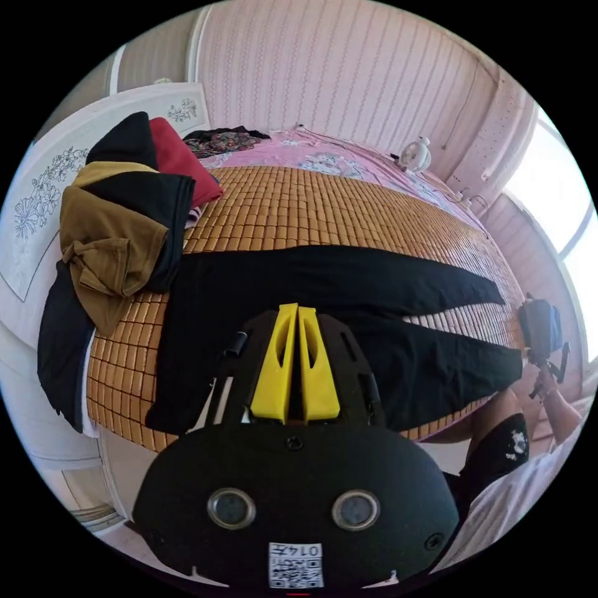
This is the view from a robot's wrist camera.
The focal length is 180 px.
- the surface at 390,314 camera distance: 28.6 centimetres
- depth difference (the surface at 302,282 farther than the surface at 220,338): 6.3 centimetres
- proximity winner the surface at 420,409 vs the surface at 398,208: The surface at 420,409
- Distance (the surface at 220,338, the surface at 420,409): 33.8 centimetres
- the surface at 319,276 camera depth: 30.4 centimetres
- camera depth of the surface at 217,351: 22.2 centimetres
